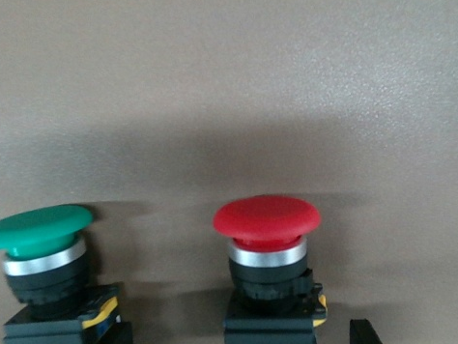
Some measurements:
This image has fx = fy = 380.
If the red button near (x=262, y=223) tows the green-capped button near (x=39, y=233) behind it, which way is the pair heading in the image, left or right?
right

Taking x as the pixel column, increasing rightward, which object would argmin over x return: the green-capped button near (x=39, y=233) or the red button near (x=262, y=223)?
the green-capped button

